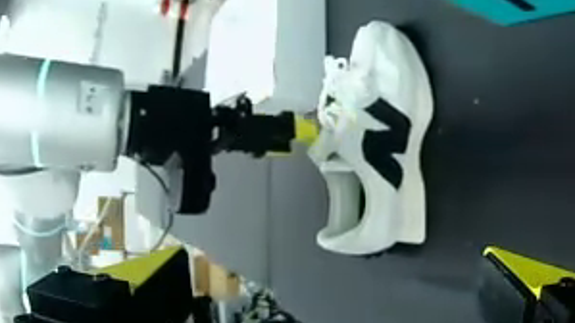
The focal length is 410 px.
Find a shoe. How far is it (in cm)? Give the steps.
Pixel: (375, 110)
Opposite edges: (365, 255), (376, 22)
Size in pixels = sqrt((376 - 365)**2 + (255 - 22)**2) = 233 px
True size ~ 28.3 cm
Depth = focal length * true size / size in pixels = 410 * 28.3 / 233 = 49.8 cm
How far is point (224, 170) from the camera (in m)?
1.07
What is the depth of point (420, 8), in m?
0.51
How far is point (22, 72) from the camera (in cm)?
26.4
